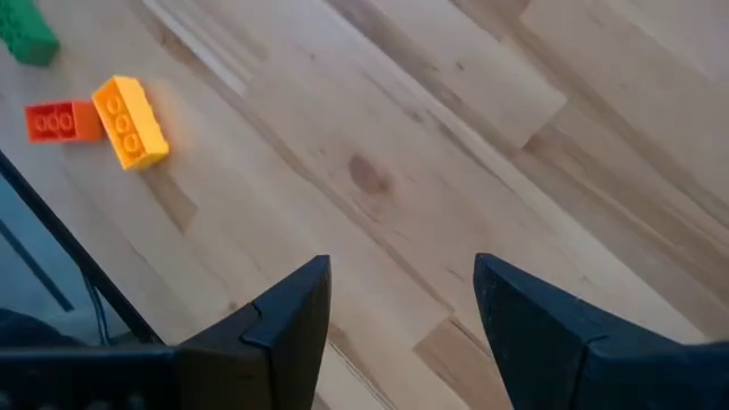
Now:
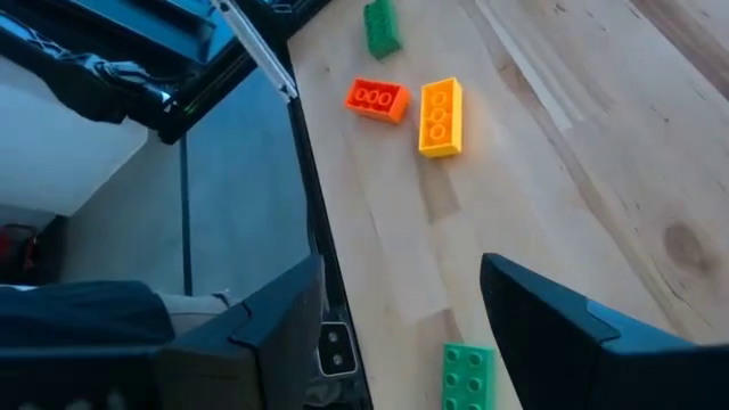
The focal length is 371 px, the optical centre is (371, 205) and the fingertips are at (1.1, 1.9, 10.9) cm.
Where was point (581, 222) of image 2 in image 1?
[289, 182]
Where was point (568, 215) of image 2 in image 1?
[277, 178]
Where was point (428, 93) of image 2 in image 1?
[102, 102]
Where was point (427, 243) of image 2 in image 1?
[188, 251]
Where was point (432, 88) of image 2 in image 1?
[102, 94]
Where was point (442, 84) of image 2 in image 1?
[108, 87]
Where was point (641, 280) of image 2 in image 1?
[349, 217]
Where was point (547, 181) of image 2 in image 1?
[249, 151]
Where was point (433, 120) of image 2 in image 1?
[121, 131]
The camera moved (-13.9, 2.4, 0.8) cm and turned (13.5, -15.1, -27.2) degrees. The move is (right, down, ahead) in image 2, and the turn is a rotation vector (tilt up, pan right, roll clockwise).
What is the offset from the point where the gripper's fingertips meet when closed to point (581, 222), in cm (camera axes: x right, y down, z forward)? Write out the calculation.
Match in image 1: (289, 182)
Lens distortion: small
With the camera's turn undone = (289, 182) rotated by (-13.5, 15.1, 27.2) degrees = (384, 255)
Disparity in x = 384 - 581 = -197 px
Pixels from centre = 384 - 371 = 13 px
Depth = (focal length * move right - pixels from centre * move ahead) / disparity = (371 * (-13.9) - 13 * 0.8) / (-197) = (-5156.9 - 10.4) / (-197) = -5167.3 / (-197) = 26.2 cm
Right of the camera = (x - centre x) * depth / focal length = (581 - 371) * 26.2 / 371 = 14.8 cm
Down from the camera = (y - centre y) * depth / focal length = (222 - 205) * 26.2 / 371 = 1.2 cm
From the fingertips = (right, down, depth) - fingertips = (14.8, 1.2, 26.2) - (1.1, 1.9, 10.9) = (13.7, -0.7, 15.3) cm
Would closing now pinch that exact spot? no
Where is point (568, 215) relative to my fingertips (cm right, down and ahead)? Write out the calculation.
Match in image 1: (277, 178)
Lens distortion: small
With the camera's turn undone = (277, 178) rotated by (-13.5, 15.1, 27.2) degrees = (375, 246)
Disparity in x = 375 - 568 = -193 px
Pixels from centre = 375 - 371 = 4 px
Depth = (focal length * move right - pixels from centre * move ahead) / disparity = (371 * (-13.9) - 4 * 0.8) / (-193) = (-5156.9 - 3.2) / (-193) = -5160.1 / (-193) = 26.7 cm
Right of the camera = (x - centre x) * depth / focal length = (568 - 371) * 26.7 / 371 = 14.2 cm
Down from the camera = (y - centre y) * depth / focal length = (215 - 205) * 26.7 / 371 = 0.7 cm
From the fingertips = (right, down, depth) - fingertips = (14.2, 0.7, 26.7) - (1.1, 1.9, 10.9) = (13.1, -1.2, 15.8) cm
Would closing now pinch that exact spot? no
